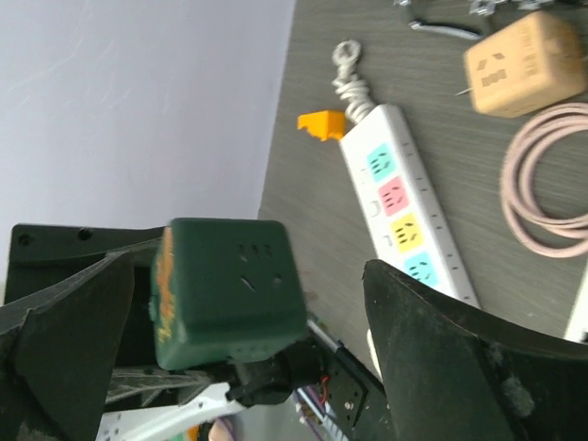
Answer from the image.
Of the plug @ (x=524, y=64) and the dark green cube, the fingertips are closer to the dark green cube.
